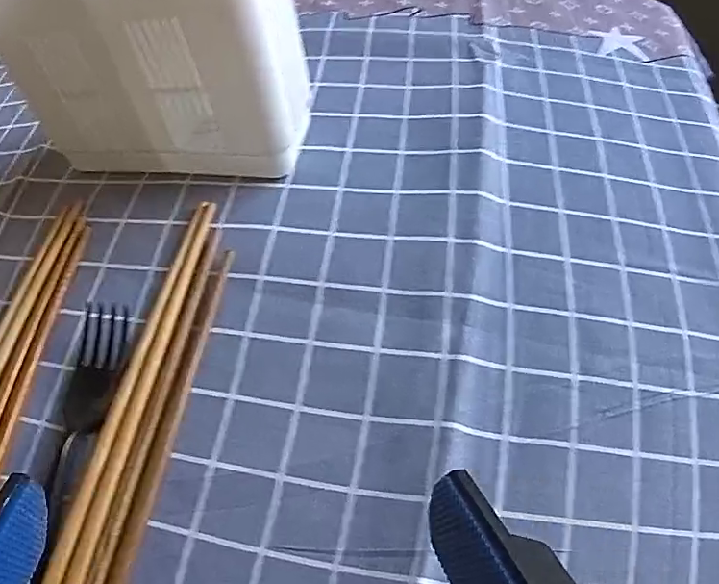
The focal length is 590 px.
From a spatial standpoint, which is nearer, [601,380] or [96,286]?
[601,380]

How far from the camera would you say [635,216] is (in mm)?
255

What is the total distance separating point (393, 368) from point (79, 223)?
0.17 m

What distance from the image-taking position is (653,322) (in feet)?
0.74

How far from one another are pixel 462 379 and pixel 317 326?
6.1 cm

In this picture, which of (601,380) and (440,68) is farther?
(440,68)

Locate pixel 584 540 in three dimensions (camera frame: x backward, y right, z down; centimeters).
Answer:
(-17.9, 8.1, 8.1)

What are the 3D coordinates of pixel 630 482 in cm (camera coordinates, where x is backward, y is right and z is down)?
(-18.9, 10.0, 6.4)

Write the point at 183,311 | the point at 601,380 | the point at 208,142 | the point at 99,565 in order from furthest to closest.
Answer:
the point at 208,142 > the point at 183,311 > the point at 601,380 > the point at 99,565

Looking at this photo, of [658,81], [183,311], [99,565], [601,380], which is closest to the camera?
[99,565]

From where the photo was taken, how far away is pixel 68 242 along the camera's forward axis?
267 mm

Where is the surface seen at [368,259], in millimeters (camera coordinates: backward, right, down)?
(-250, 4, -14)

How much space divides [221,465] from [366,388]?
60 millimetres

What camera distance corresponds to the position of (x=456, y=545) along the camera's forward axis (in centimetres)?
10.3

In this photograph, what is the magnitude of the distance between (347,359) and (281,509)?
0.06 metres

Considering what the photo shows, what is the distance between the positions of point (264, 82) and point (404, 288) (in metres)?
0.10

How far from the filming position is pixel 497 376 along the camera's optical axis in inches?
8.49

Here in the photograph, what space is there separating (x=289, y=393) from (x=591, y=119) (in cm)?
21.4

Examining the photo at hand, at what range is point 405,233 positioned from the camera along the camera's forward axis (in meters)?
0.26

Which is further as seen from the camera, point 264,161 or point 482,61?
point 482,61

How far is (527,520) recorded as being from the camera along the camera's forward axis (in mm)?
185

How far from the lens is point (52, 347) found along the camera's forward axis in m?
0.24

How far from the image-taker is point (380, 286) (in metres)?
0.24
